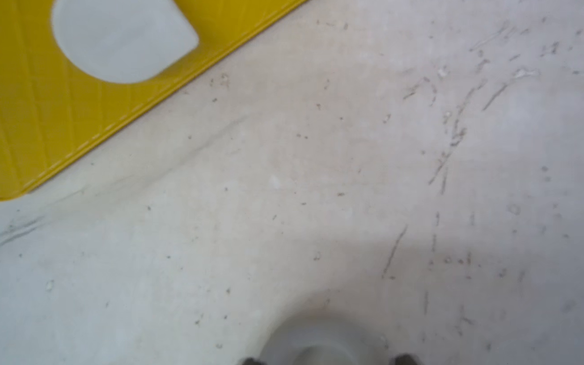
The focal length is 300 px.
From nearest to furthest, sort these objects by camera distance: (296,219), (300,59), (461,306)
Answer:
(461,306) < (296,219) < (300,59)

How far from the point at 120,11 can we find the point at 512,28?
0.482 ft

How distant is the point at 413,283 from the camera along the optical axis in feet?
0.333

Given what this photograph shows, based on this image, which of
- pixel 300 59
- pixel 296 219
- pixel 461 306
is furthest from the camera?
pixel 300 59

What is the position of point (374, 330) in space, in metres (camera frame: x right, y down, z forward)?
(0.029, 0.049, 0.100)

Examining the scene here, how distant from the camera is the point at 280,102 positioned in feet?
0.445

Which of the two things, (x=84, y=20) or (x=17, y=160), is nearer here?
(x=84, y=20)

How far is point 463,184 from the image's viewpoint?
10.7cm

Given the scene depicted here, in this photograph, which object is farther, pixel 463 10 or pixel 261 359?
pixel 463 10

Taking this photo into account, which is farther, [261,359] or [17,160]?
[17,160]

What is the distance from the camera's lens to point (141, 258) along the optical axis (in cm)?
13.1

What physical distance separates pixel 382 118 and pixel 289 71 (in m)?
0.047

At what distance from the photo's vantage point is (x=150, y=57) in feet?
0.394

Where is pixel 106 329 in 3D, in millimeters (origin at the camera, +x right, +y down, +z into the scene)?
(-73, 55, 126)

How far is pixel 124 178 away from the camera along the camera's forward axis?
0.144 metres

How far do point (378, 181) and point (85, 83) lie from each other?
0.117m

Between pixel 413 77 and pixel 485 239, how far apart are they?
0.067 metres

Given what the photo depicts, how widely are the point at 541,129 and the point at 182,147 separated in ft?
0.482

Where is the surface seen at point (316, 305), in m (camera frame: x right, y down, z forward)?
(0.009, 0.042, 0.108)

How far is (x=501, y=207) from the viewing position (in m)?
0.101

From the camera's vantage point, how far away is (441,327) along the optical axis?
95mm

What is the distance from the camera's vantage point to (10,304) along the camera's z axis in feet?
0.459

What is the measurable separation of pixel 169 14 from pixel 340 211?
0.088 metres
